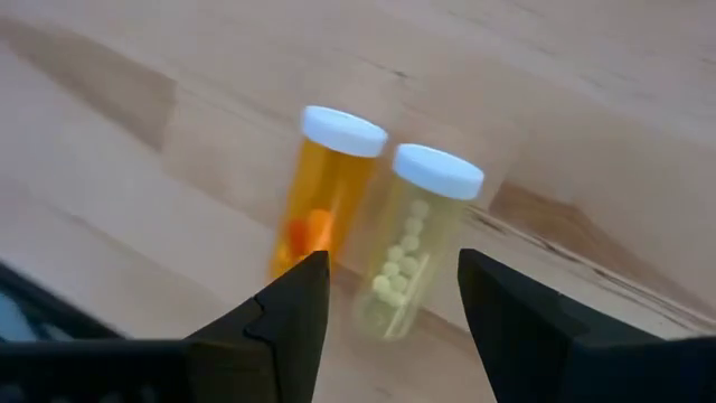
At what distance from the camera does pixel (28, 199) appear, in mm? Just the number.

181

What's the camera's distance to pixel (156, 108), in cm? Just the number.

14.7

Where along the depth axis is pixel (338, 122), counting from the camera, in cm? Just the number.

11.6

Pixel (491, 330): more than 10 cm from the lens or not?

no

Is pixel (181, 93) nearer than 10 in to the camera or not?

yes

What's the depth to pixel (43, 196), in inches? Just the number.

7.0

